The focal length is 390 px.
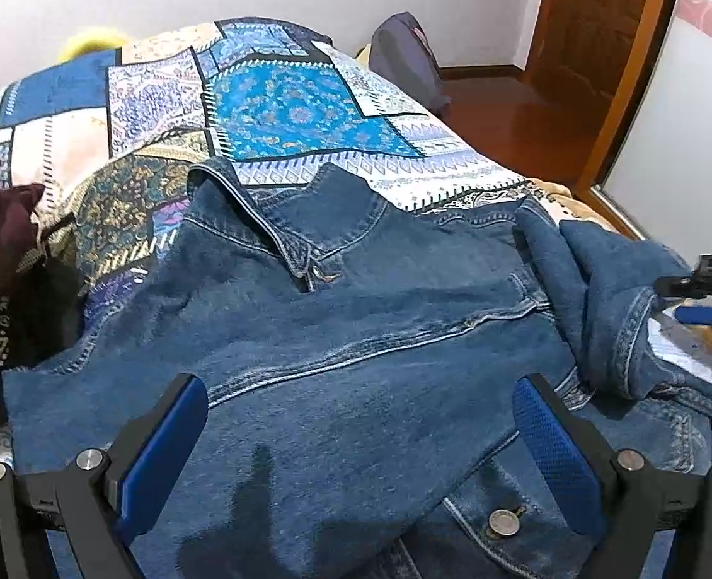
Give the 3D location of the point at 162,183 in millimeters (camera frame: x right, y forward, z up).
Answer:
(-193, 341, 104)

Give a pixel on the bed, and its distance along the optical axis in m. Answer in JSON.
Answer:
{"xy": [296, 116], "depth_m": 0.498}

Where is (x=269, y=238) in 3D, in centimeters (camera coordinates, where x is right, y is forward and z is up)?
(-6.0, 26.2, 3.5)

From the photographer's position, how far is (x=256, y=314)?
0.238 meters

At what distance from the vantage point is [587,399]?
22.9 cm

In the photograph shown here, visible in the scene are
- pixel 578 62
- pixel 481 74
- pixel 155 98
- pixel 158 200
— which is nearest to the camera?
pixel 158 200

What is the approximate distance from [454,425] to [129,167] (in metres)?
0.405

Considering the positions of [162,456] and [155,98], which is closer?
[162,456]

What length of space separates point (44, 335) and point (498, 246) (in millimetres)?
405

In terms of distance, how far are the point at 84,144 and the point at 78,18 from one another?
968 millimetres

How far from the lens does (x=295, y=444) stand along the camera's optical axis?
0.544ft

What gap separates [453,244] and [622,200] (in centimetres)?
107.5

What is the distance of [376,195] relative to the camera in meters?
0.334

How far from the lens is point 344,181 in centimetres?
34.4

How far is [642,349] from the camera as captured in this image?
0.646 ft

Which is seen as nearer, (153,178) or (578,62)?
(153,178)

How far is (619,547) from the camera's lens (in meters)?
0.043

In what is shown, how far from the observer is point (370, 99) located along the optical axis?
1.819 ft
